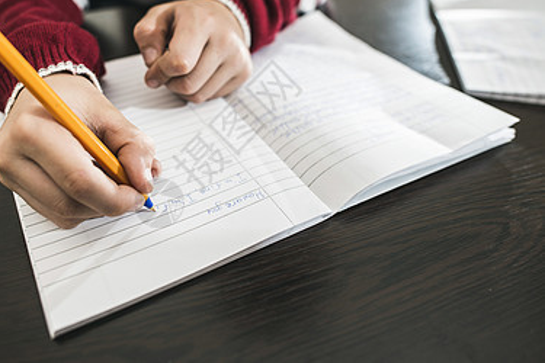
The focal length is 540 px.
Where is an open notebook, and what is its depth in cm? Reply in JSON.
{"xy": [257, 166], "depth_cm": 27.4}
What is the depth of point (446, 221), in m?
0.255
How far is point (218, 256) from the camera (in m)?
0.233
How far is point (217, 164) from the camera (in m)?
0.277
